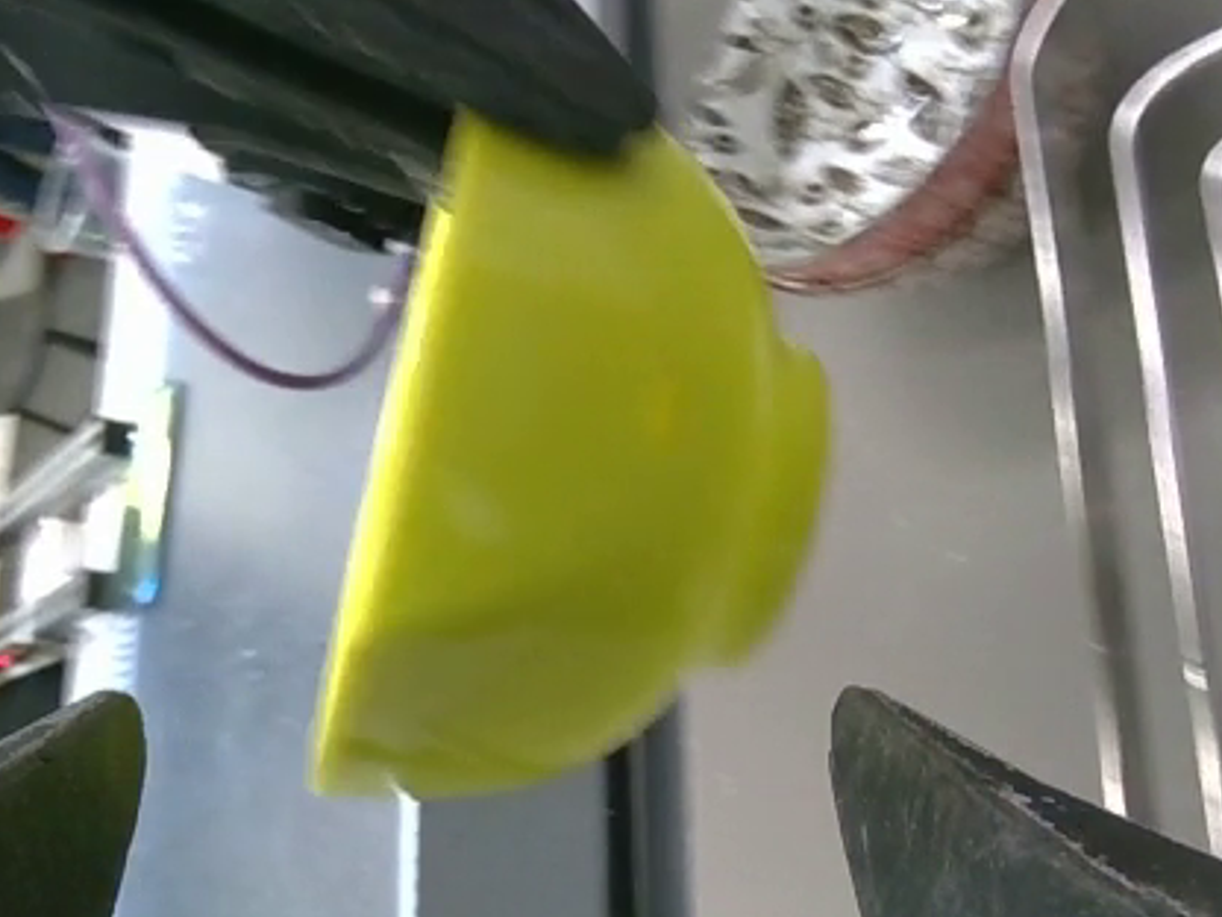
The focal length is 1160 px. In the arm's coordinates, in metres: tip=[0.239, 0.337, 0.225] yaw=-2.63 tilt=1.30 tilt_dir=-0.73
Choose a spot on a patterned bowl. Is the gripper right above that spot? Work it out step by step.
Patterned bowl: pixel (850, 116)
Spot straight below the gripper: (485, 715)
Offset right in the picture: about -0.043 m (as if seen from straight overhead; perspective puts the point's pixel right of the landing spot)
Offset up in the picture: about 0.204 m
Picture right, in the arm's axes = (cos(yaw), sin(yaw)) = (cos(-2.63), sin(-2.63)) = (-0.872, -0.490)
Picture up, in the arm's axes = (-sin(yaw), cos(yaw)) = (0.490, -0.872)
Move = offset right * picture right + offset up * picture up = -0.043 * (-0.872, -0.490) + 0.204 * (0.490, -0.872) = (0.137, -0.157) m
New position = tip + move = (0.239, 0.337) + (0.137, -0.157) = (0.376, 0.180) m
Distance to move = sqrt(0.137^2 + (-0.157)^2) = 0.208 m
Lined up (within 0.02 m)? 0.208 >= 0.02, so no
